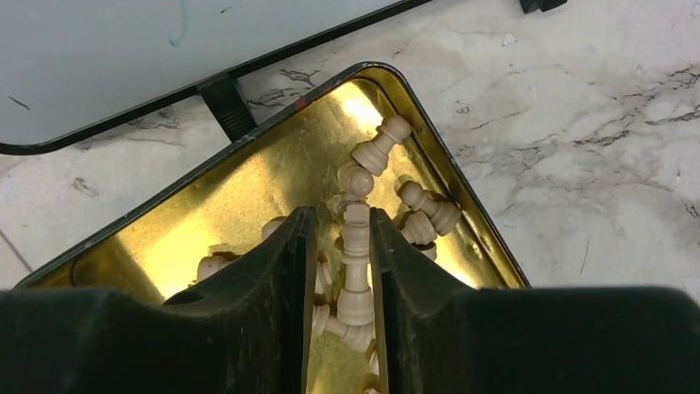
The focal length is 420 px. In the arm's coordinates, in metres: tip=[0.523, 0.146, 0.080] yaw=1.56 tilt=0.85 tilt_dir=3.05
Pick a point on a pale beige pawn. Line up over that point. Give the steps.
Pale beige pawn: pixel (355, 180)
Where the gripper would land: (336, 200)
Gap right in the image ≈ 0.008 m
Gap up in the image ≈ 0.010 m
Image right, in the arm's axes = (cos(yaw), sin(yaw)) = (cos(1.56), sin(1.56)) = (0.011, 1.000)
Image up, in the arm's axes = (-sin(yaw), cos(yaw)) = (-1.000, 0.011)
Move = gap right · image right + gap up · image up = 0.008 · (0.011, 1.000) + 0.010 · (-1.000, 0.011) = (-0.010, 0.008) m
New position = tip + move = (0.523, 0.146) + (-0.010, 0.008) = (0.513, 0.154) m
Distance to move = √((-0.010)² + 0.008²) = 0.013 m
Lined up already (within 0.02 m)? 0.013 < 0.02, so yes
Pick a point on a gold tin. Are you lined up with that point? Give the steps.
Gold tin: pixel (273, 173)
Where the gripper would land: (336, 200)
Gap right in the image ≈ -0.029 m
Gap up in the image ≈ 0.013 m
Image right, in the arm's axes = (cos(yaw), sin(yaw)) = (cos(1.56), sin(1.56)) = (0.011, 1.000)
Image up, in the arm's axes = (-sin(yaw), cos(yaw)) = (-1.000, 0.011)
Move = gap right · image right + gap up · image up = -0.029 · (0.011, 1.000) + 0.013 · (-1.000, 0.011) = (-0.013, -0.029) m
New position = tip + move = (0.523, 0.146) + (-0.013, -0.029) = (0.510, 0.117) m
Distance to move = √((-0.013)² + (-0.029)²) = 0.032 m
Lined up (within 0.02 m)? 0.032 ≥ 0.02, so no
